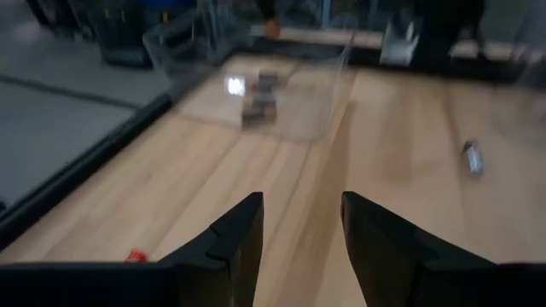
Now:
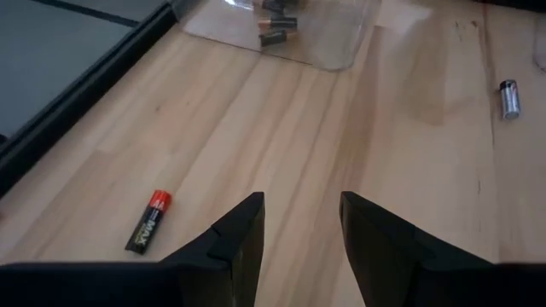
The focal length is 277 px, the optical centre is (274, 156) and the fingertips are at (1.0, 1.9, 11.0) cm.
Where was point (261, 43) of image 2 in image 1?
[242, 120]
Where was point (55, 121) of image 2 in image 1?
[51, 192]
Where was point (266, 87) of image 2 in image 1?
[247, 155]
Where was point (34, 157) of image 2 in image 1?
[26, 226]
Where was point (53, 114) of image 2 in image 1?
[50, 186]
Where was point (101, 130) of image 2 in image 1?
[92, 199]
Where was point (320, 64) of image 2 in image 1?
[296, 134]
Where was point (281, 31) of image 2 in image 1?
[261, 109]
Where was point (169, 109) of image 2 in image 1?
[158, 176]
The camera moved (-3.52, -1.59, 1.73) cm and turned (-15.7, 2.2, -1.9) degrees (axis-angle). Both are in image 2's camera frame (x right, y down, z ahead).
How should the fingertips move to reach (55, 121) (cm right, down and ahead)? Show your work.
In image 1: (51, 192)
Lens distortion: small
Without the rotation = (51, 192) rotated by (15.7, -2.2, 1.9) degrees = (32, 108)
Parallax in x = 32 - 55 = -23 px
Pixels from centre = 32 - 274 = -242 px
Depth = (focal length * move right - pixels from centre * move ahead) / parallax = (277 * (-3.52) - (-242) * 1.73) / (-23) = (-975.04 - (-418.66)) / (-23) = -556.38 / (-23) = 24.2 cm
Right of the camera ≈ -19.4 cm
Down from the camera ≈ -3.1 cm
From the fingertips = (right, down, depth) - fingertips = (-19.4, -3.1, 24.2) - (1.0, 1.9, 11.0) = (-20.4, -5.0, 13.2) cm
Between the fingers? no
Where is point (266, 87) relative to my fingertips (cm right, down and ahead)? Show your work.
In image 1: (247, 155)
Lens distortion: small
Without the rotation = (247, 155) rotated by (15.7, -2.2, 1.9) degrees = (236, 76)
Parallax in x = 236 - 266 = -30 px
Pixels from centre = 236 - 274 = -38 px
Depth = (focal length * move right - pixels from centre * move ahead) / parallax = (277 * (-3.52) - (-38) * 1.73) / (-30) = (-975.04 - (-65.74)) / (-30) = -909.3 / (-30) = 30.3 cm
Right of the camera = (x - centre x) * depth / focal length = (266 - 274) * 30.3 / 277 = -0.9 cm
Down from the camera = (y - centre y) * depth / focal length = (87 - 156) * 30.3 / 277 = -7.5 cm
From the fingertips = (right, down, depth) - fingertips = (-0.9, -7.5, 30.3) - (1.0, 1.9, 11.0) = (-1.9, -9.4, 19.3) cm
Between the fingers? no
